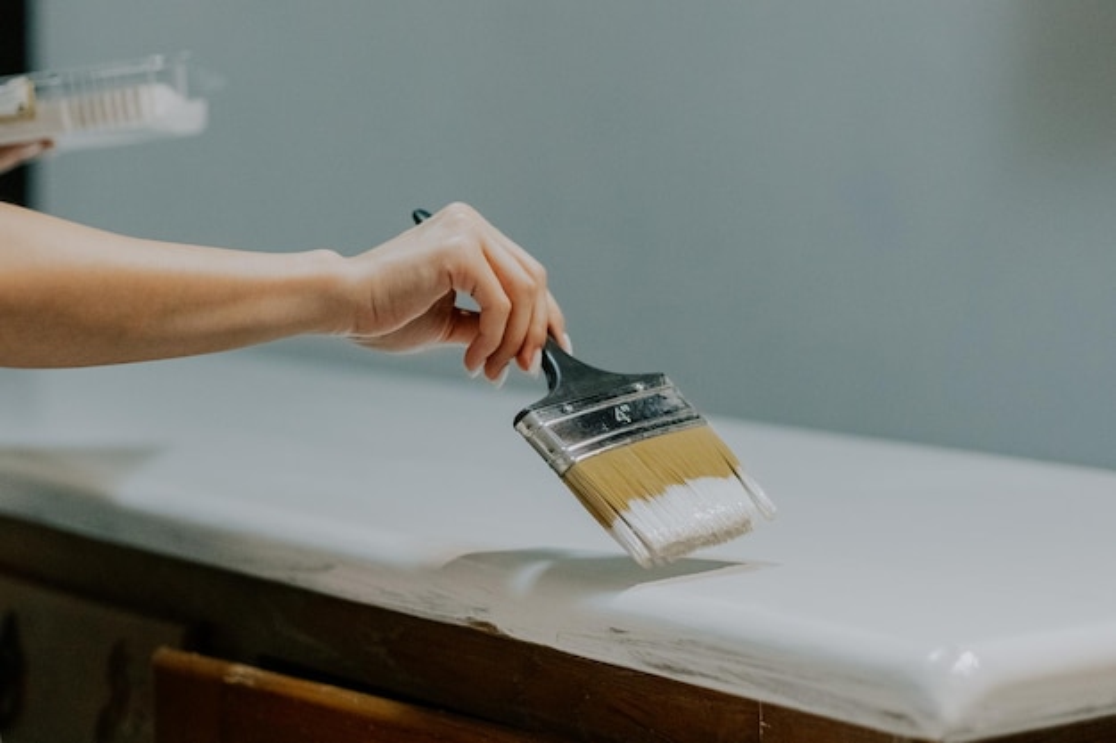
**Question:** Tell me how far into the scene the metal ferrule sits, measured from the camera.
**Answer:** about 1.51 m

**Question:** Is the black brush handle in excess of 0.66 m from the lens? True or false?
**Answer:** true

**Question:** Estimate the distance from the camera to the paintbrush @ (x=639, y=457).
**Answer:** about 1.50 m

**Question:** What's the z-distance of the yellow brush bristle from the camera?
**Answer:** about 1.48 m

